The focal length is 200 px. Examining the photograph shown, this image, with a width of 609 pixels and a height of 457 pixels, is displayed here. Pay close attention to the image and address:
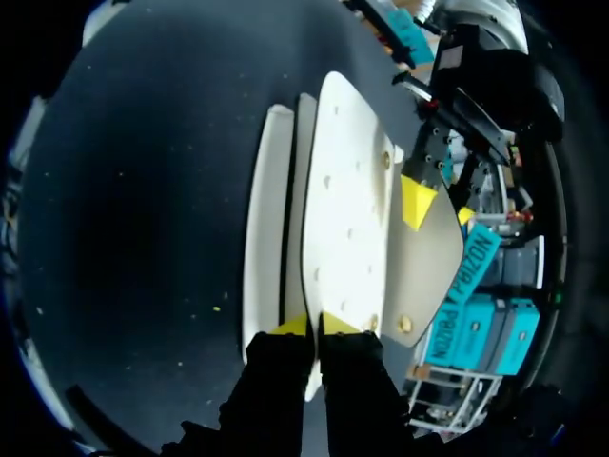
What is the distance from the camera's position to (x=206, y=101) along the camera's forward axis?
9.4 cm

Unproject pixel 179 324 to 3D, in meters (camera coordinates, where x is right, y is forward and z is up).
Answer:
(-0.077, 0.088, -0.050)

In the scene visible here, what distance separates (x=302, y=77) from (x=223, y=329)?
0.224 meters

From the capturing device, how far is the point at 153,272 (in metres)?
0.080

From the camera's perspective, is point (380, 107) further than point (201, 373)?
Yes

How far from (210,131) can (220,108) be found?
20mm

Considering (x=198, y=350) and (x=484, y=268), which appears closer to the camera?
(x=198, y=350)

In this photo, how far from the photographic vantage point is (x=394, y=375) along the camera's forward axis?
1.245 ft

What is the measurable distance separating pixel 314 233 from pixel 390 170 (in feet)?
0.390

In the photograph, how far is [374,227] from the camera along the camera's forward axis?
0.511 ft

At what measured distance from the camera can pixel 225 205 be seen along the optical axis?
112 millimetres

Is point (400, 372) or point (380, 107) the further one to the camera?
point (400, 372)

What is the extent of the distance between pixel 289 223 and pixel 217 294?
6.7 cm

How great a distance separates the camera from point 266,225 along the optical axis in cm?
13.2

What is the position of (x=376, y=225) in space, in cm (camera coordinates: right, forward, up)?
(5.0, 15.9, 0.9)

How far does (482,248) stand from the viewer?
63.0 centimetres

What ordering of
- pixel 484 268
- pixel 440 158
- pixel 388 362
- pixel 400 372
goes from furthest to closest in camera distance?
pixel 484 268 → pixel 400 372 → pixel 388 362 → pixel 440 158

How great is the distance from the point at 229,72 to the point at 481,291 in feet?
4.335

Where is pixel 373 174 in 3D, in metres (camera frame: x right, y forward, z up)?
(0.047, 0.150, 0.049)

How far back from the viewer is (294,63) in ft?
0.475

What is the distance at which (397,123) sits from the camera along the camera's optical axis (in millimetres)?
346

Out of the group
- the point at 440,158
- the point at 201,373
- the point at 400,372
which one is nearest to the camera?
the point at 201,373

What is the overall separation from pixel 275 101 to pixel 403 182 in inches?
4.69
